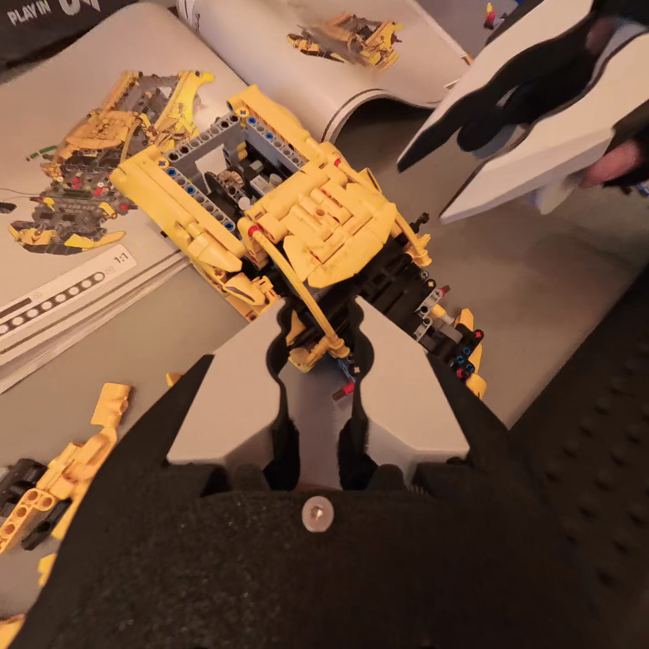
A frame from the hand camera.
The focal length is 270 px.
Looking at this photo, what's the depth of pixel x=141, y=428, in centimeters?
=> Somewhere near 6.9cm.
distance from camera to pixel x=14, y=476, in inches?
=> Maybe 5.7in.
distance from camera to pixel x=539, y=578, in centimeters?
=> Around 4.4cm.
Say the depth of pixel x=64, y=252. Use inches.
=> About 7.2in from the camera.
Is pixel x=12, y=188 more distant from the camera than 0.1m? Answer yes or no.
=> yes
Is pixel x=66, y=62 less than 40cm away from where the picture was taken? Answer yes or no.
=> yes
